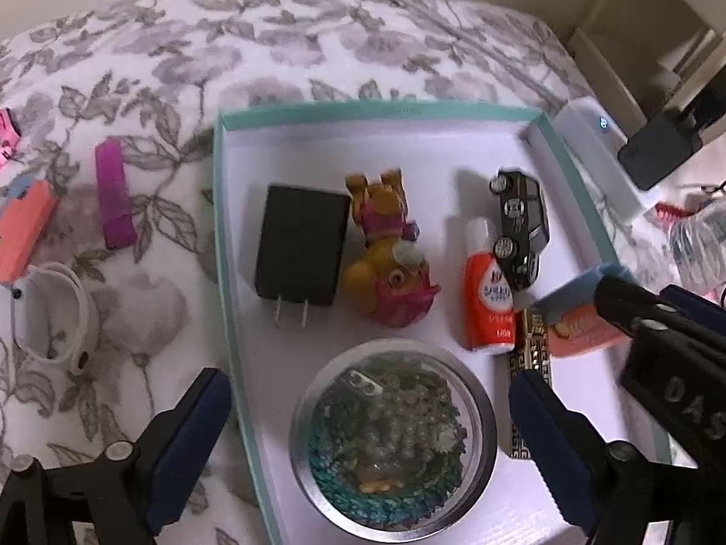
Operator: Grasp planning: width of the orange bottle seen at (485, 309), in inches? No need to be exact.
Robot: about 1 in
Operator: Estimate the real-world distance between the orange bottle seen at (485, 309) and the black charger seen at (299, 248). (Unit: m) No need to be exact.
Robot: about 0.10 m
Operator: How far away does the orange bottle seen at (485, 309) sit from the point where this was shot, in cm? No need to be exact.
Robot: about 18 cm
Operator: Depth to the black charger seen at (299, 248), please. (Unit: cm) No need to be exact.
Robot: about 17 cm
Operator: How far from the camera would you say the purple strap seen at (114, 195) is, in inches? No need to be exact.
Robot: about 7 in
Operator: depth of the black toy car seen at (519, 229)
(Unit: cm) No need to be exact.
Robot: about 19 cm
